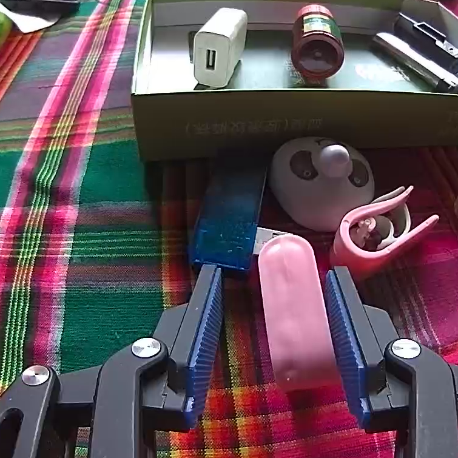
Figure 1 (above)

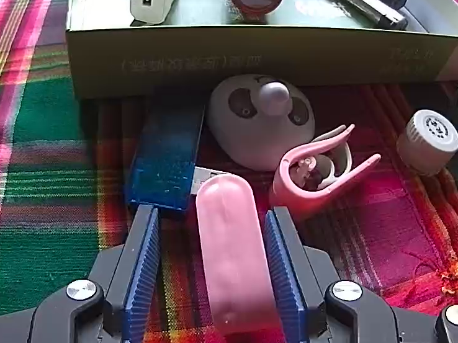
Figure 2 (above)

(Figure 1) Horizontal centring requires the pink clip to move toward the left.
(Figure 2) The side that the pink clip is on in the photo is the right.
